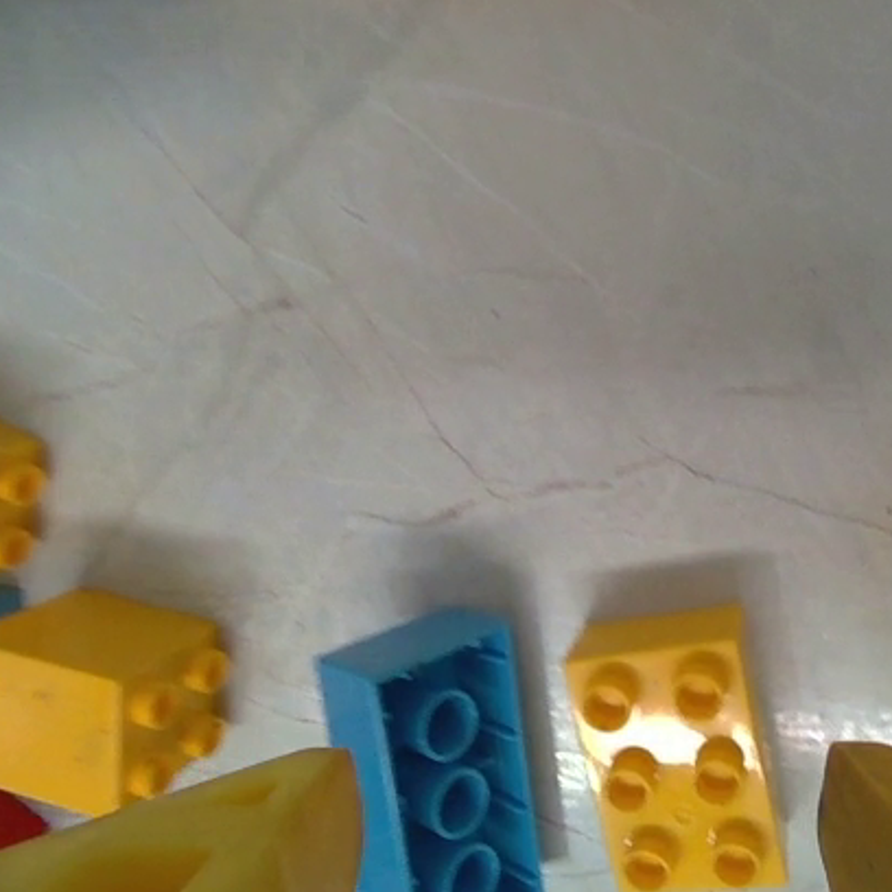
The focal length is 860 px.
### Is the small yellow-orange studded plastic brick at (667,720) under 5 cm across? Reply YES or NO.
YES.

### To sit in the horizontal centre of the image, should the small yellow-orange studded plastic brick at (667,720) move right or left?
Left.

